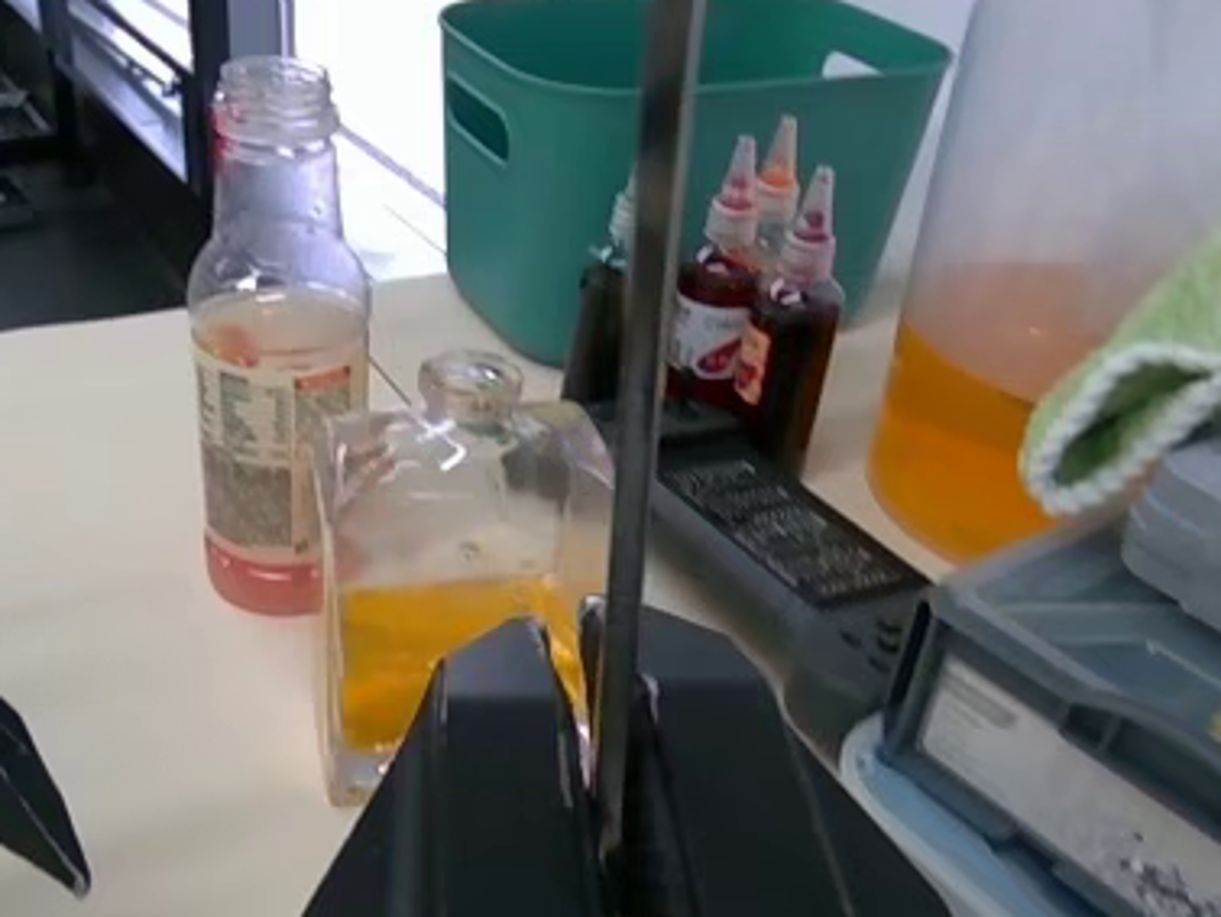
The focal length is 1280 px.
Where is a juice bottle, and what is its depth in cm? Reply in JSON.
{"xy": [717, 283], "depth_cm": 55.4}
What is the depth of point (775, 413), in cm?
55.5
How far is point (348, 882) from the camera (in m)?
0.07
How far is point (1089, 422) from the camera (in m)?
0.37
